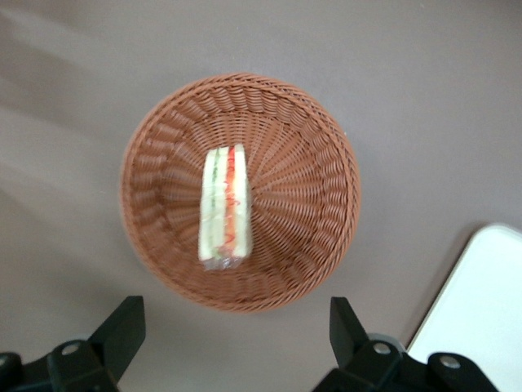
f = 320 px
[request] Figure out whether the reddish-brown woven wicker basket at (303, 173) lies left or right of the hand. Tell me briefly.
[reply] Right, judging by the image.
[request] Forward distance along the gripper's pointing direction, fingertips to the reddish-brown woven wicker basket? (in cm) Tell me briefly.
[reply] 26.4 cm along the approach axis.
[request] Up or down in the image to point at the reddish-brown woven wicker basket? Answer in a sentence.
[reply] Go up to aim at the reddish-brown woven wicker basket.
